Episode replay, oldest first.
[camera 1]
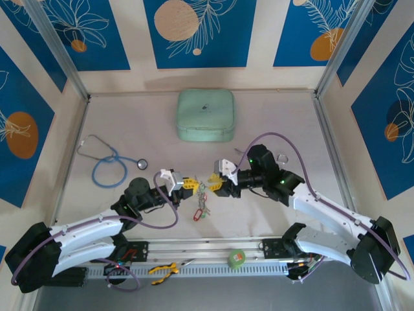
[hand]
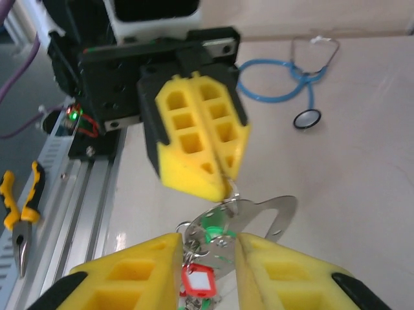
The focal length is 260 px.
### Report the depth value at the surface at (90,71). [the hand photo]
roughly 0.130 m

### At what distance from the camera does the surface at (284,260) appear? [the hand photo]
roughly 0.071 m

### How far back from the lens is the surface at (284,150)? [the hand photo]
roughly 0.391 m

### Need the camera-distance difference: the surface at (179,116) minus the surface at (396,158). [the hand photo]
roughly -0.253 m

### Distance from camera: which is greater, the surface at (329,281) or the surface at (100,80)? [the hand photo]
the surface at (100,80)

